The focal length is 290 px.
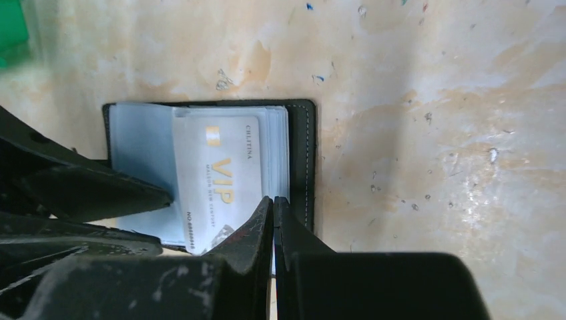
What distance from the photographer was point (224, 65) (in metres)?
0.163

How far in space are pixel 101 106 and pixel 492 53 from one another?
239 millimetres

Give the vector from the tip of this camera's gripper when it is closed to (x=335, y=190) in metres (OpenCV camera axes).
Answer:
(0.031, -0.005, 0.003)

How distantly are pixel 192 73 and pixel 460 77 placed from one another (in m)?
0.141

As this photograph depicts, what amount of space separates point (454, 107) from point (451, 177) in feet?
0.102

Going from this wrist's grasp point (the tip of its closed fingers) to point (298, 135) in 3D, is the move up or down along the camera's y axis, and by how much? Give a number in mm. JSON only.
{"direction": "up", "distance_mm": 35}

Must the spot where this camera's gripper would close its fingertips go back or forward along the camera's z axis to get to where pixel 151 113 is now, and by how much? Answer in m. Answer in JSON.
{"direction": "forward", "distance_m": 0.033}

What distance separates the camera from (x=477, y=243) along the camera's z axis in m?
0.130

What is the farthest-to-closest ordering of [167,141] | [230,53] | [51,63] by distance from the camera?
[51,63]
[167,141]
[230,53]

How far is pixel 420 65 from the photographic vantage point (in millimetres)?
125

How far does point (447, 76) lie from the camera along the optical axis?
0.399 feet

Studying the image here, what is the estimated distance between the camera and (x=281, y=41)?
147 mm

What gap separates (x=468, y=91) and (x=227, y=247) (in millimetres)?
114

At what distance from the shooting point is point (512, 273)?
12.7 cm

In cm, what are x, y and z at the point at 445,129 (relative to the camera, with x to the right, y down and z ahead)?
(7.1, -1.4, 12.6)

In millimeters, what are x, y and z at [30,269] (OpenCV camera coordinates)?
(-126, 54, 142)

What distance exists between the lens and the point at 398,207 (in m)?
0.141

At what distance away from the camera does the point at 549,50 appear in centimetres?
10.7

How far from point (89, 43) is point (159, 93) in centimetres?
7.3

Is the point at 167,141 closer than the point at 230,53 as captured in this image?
No

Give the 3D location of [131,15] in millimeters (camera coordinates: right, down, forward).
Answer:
(-98, -94, 183)

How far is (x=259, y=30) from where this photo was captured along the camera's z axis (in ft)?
0.495

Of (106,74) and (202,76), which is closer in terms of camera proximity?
(202,76)

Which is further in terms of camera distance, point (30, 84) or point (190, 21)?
point (30, 84)

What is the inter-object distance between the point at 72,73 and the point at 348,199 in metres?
0.223

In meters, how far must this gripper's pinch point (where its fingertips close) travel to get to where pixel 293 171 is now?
0.020

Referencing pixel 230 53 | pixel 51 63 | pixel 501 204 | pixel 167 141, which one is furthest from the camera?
pixel 51 63
